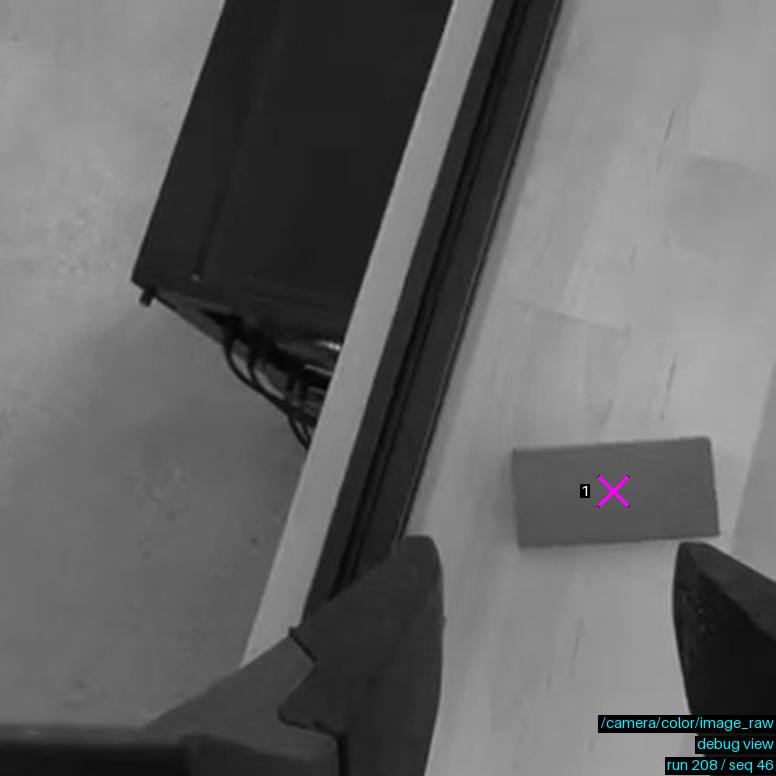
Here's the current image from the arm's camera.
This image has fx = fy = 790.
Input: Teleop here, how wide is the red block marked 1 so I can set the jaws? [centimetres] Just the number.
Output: 3.0
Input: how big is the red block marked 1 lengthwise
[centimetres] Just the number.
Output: 6.1
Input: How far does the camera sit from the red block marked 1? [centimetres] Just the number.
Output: 23.7
